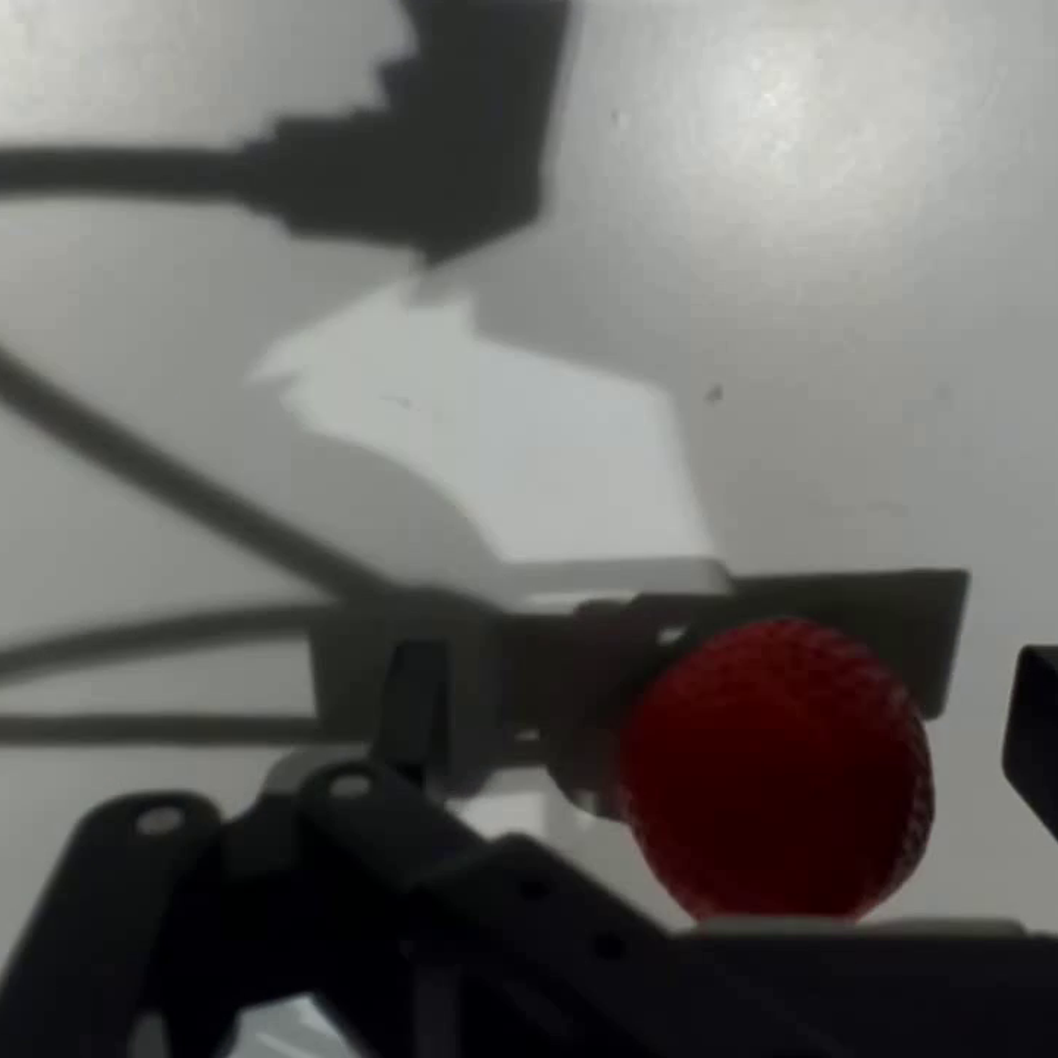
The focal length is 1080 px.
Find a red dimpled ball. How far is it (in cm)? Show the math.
Position in the image: (770, 739)
Endpoints: (619, 769), (929, 769)
Span in the image = 929 - 619 = 310 px
Physical span ≈ 4.4 cm
Depth = focal length * physical span / span in the image = 1080 * 4.4 / 310 = 15.3 cm
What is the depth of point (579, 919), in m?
0.088
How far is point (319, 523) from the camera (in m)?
0.159
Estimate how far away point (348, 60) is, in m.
0.136
